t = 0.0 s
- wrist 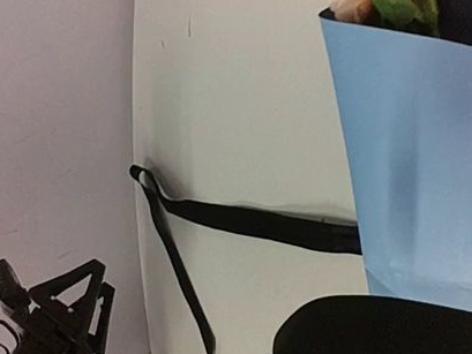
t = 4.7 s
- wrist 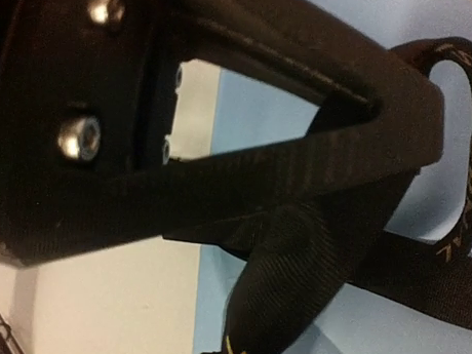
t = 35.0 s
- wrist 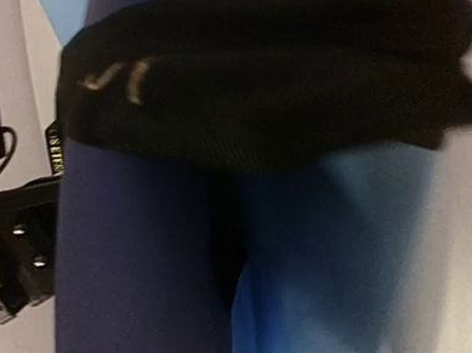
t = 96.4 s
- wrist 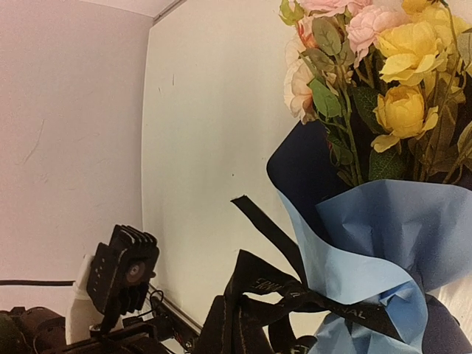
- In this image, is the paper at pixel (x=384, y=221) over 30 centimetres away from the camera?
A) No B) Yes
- A
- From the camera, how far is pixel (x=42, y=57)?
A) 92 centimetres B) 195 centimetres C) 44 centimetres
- C
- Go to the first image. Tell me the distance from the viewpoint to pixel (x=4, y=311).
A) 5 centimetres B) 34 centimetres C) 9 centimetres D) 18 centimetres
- B
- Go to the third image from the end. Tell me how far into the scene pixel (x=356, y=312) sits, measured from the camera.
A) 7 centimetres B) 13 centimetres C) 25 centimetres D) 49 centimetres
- B
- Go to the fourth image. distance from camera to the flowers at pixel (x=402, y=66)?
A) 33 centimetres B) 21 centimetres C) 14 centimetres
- C
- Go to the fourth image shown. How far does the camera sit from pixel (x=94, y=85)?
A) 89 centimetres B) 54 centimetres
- B
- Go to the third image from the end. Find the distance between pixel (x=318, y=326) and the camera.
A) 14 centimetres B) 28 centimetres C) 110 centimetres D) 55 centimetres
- A
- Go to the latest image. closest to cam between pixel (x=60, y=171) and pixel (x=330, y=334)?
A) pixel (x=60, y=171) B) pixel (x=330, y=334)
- B
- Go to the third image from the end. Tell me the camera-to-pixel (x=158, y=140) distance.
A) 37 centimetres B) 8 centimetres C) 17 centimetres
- B
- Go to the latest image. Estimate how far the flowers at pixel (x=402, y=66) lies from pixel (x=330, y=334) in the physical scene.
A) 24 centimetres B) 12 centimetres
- A
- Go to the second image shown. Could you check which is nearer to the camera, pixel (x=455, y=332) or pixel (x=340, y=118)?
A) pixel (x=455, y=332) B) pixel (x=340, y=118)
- B
